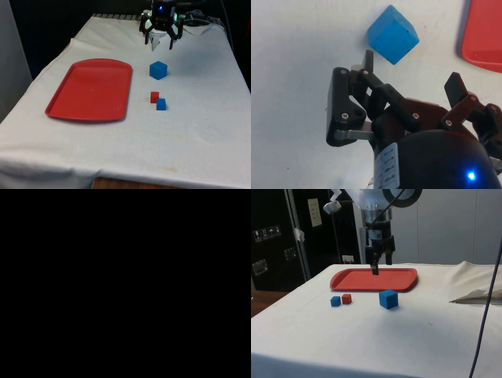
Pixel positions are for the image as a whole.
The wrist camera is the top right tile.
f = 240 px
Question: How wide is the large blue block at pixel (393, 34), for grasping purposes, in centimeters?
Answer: 6.9 cm

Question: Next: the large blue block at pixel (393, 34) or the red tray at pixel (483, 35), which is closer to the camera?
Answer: the large blue block

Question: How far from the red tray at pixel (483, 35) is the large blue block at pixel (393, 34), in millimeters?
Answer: 154 mm

